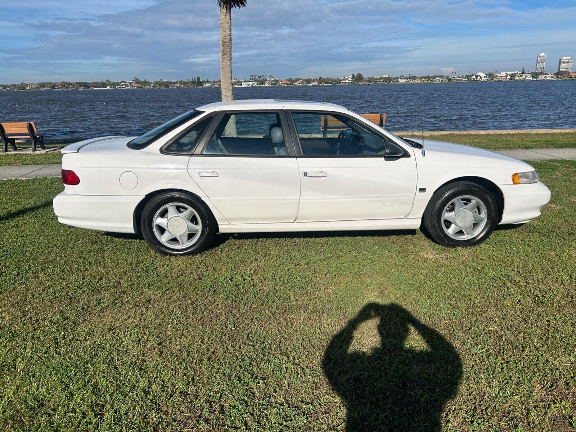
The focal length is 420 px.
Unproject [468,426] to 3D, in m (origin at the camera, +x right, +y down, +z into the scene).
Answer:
(1.00, 1.17, 2.35)

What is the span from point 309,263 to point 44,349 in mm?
2412

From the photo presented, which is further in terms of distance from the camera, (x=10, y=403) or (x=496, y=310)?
(x=496, y=310)

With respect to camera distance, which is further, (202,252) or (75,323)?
(202,252)

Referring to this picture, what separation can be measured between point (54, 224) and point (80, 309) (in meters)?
2.57

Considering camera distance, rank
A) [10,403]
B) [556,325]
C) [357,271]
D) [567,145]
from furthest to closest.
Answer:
1. [567,145]
2. [357,271]
3. [556,325]
4. [10,403]

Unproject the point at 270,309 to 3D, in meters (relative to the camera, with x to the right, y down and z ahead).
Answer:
(-0.14, 0.77, 3.51)

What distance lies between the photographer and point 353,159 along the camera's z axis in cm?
450

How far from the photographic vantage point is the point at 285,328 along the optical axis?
127 inches

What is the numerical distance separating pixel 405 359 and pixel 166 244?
108 inches

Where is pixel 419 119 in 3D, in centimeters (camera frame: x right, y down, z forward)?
(813, -596, 2612)

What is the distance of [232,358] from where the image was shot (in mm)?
2885

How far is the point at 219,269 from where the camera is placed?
4.25 m

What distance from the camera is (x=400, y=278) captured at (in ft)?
13.2

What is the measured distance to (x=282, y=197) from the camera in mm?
4469

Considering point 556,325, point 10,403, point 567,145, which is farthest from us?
point 567,145

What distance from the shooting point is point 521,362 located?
283cm

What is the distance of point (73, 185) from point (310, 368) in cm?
315

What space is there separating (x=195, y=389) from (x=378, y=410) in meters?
1.10

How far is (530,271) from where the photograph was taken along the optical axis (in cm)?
412

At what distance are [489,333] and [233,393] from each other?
1.92 meters

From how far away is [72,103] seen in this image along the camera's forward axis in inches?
2643

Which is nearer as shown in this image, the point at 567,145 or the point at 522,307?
the point at 522,307
